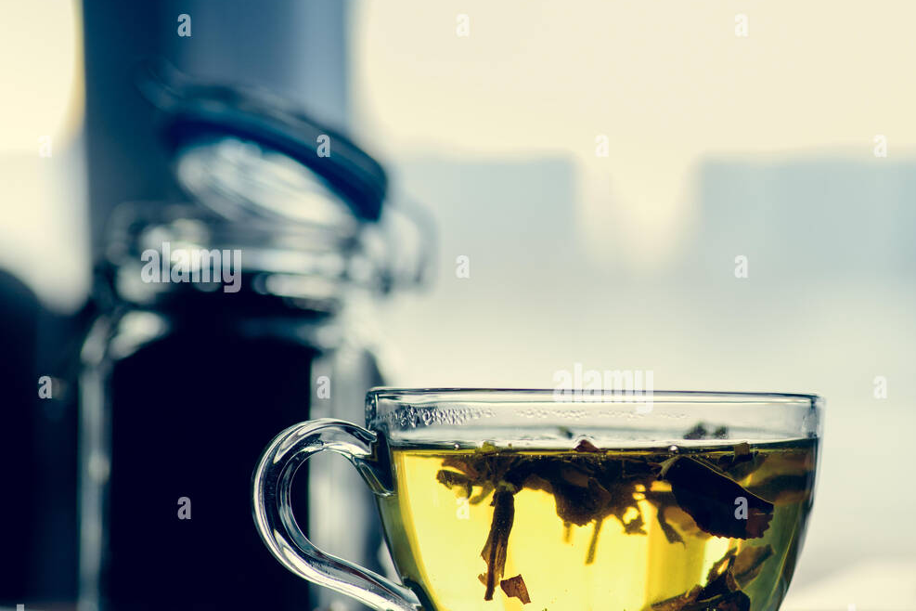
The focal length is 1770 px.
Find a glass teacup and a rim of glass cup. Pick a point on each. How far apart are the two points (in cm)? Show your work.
Glass teacup: at (567, 513), depth ≈ 37.0 cm
Rim of glass cup: at (553, 393), depth ≈ 37.1 cm
Offset in the image plane ≈ 2.5 cm
Depth offset = 37.1 - 37.0 = 0.1 cm
Distance = √(offset in the image plane² + depth offset²) = √(2.5² + 0.1²) = 2.5 cm
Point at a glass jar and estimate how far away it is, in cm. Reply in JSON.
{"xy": [225, 377], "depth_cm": 51.3}
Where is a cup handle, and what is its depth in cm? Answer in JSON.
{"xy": [303, 547], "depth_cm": 38.4}
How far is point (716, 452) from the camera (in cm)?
37.4
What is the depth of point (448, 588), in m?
0.381
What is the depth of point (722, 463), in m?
0.375
